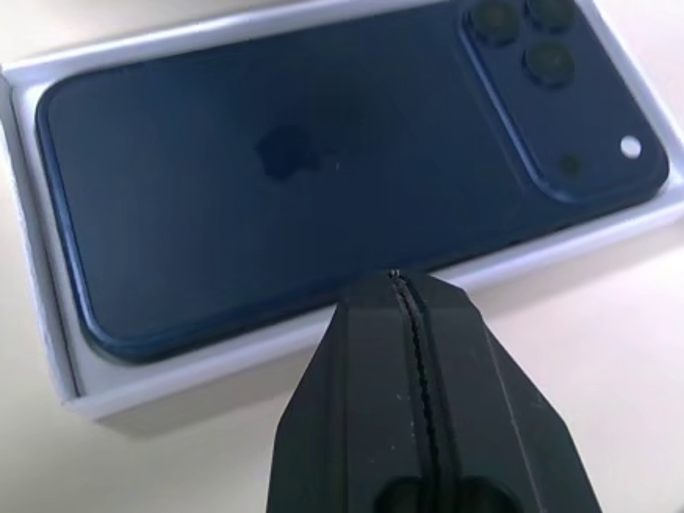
lens-to-shallow white box seen at (50, 285) distance: 14 cm
the spot at (374, 352) distance from viewpoint: 7 cm
measured depth of the spot at (584, 155): 17 cm
